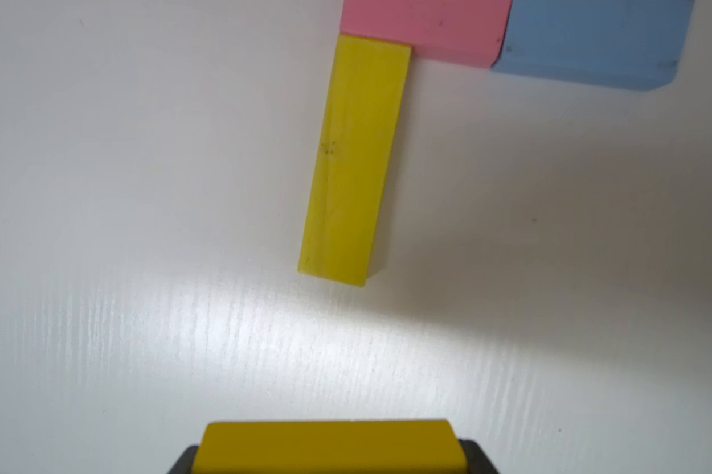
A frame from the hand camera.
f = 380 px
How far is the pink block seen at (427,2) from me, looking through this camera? I'd say 14.4 cm.
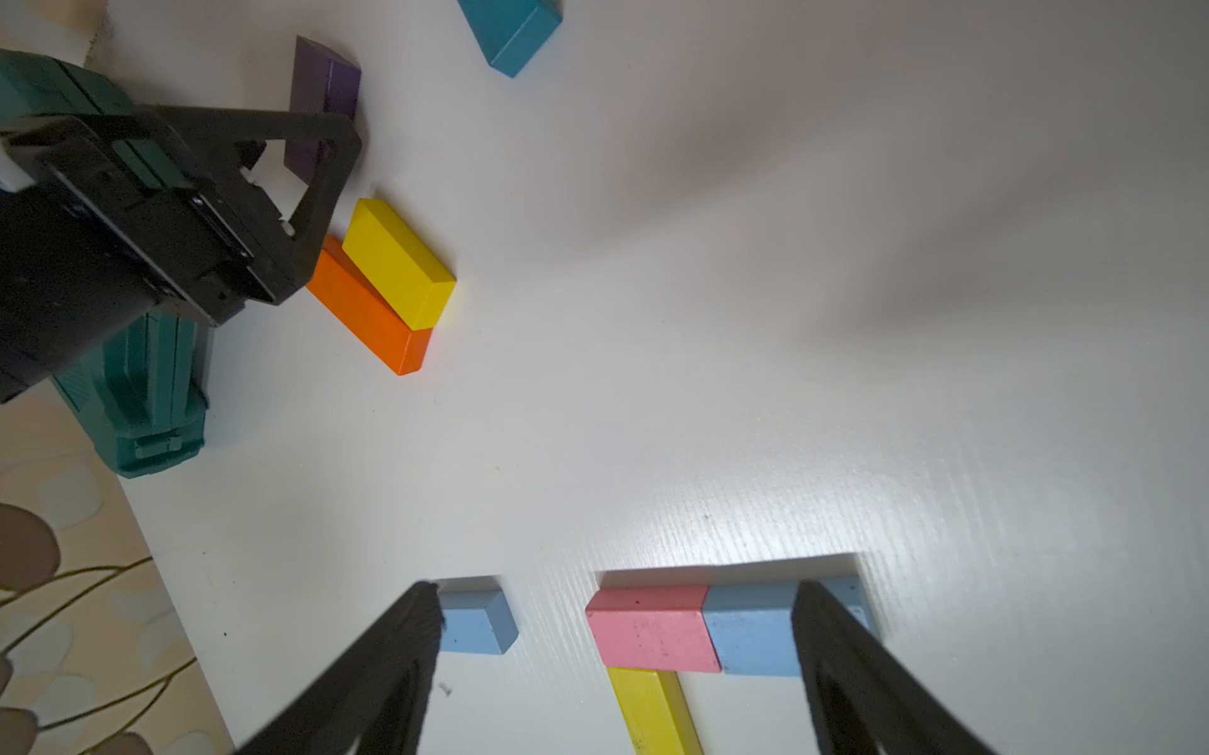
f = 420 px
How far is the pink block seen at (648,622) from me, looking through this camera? I'd say 18.2 cm.
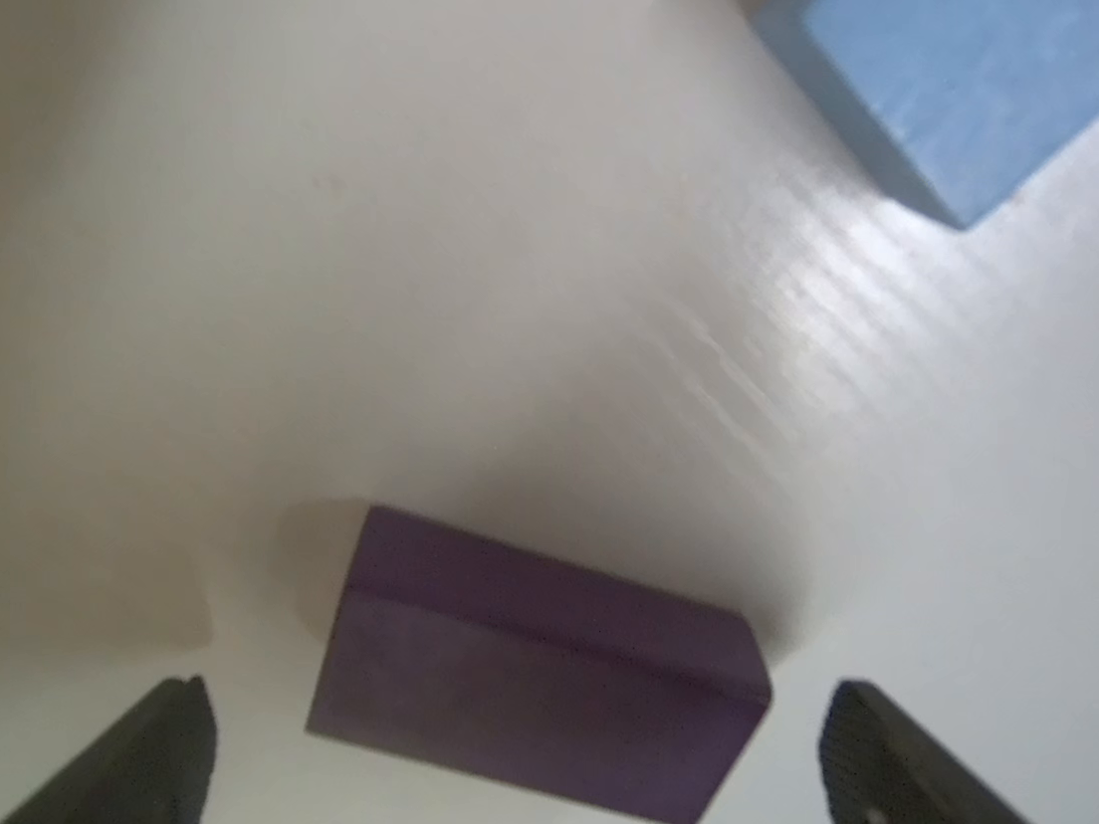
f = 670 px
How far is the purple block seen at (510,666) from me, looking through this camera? I'd say 8.9 cm.
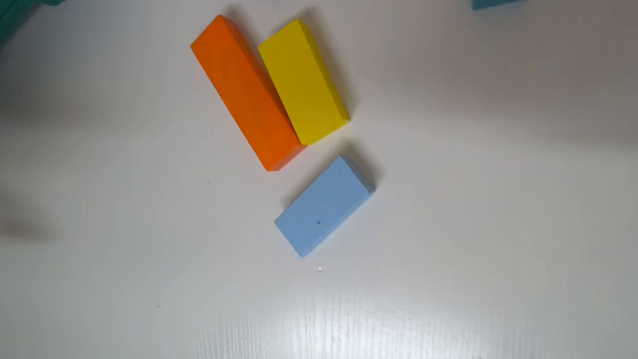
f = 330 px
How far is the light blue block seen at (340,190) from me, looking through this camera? I'd say 19.5 cm.
